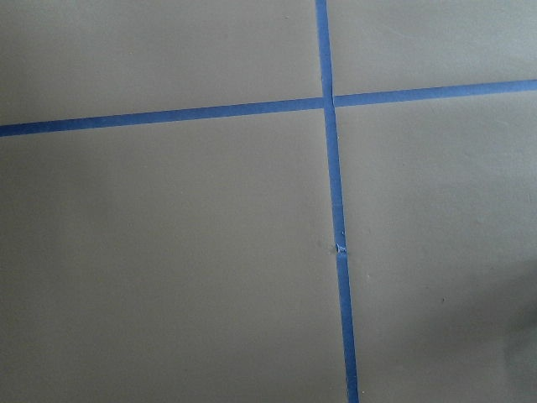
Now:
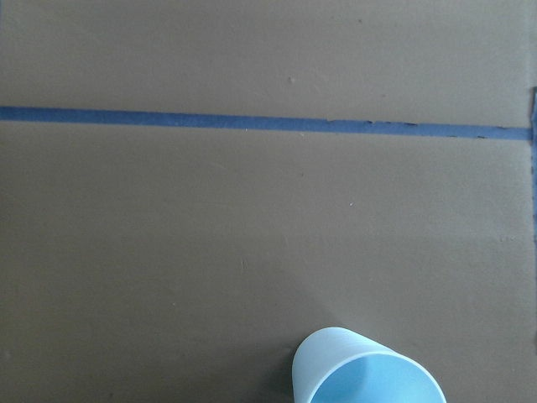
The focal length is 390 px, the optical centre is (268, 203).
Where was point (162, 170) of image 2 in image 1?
[461, 130]
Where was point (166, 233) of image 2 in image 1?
[470, 178]
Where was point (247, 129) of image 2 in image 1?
[523, 91]
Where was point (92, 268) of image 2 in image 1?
[419, 209]
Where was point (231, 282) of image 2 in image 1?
[522, 211]
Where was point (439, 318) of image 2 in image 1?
out of view
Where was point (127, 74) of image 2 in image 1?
[427, 59]
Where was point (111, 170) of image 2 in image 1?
[424, 135]
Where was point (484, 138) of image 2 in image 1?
out of view
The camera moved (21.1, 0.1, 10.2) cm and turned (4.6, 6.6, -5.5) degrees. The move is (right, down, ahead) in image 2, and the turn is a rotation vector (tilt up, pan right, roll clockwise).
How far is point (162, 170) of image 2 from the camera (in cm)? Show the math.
Match in image 1: (461, 130)
Lens distortion: small
Without the rotation = (461, 130) rotated by (-4.6, -6.6, 5.5) degrees = (411, 180)
Shift in x = 411 - 162 = 249 px
Pixels from centre = 411 - 268 = 143 px
Depth = (focal length · move right - pixels from centre · move ahead) / shift = (390 · 21.1 - 143 · 10.2) / 249 = (8229 - 1458.6) / 249 = 6770.4 / 249 = 27.2 cm
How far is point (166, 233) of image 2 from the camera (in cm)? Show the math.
Match in image 1: (470, 178)
Lens distortion: small
Without the rotation = (470, 178) rotated by (-4.6, -6.6, 5.5) degrees = (416, 226)
Shift in x = 416 - 166 = 250 px
Pixels from centre = 416 - 268 = 148 px
Depth = (focal length · move right - pixels from centre · move ahead) / shift = (390 · 21.1 - 148 · 10.2) / 250 = (8229 - 1509.6) / 250 = 6719.4 / 250 = 26.9 cm
